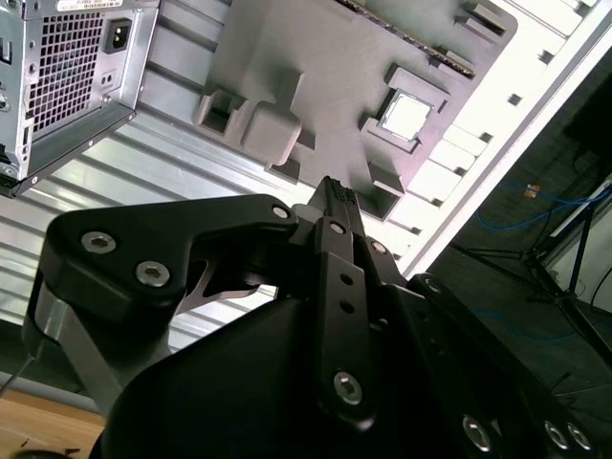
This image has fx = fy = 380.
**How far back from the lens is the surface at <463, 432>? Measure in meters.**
0.064 meters

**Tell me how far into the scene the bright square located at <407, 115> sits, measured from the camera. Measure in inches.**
13.2 inches

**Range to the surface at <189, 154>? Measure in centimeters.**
38.4 centimeters

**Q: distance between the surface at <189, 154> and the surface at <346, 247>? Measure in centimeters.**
30.7 centimeters

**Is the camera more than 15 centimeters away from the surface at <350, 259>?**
no

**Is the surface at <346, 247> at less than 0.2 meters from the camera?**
yes

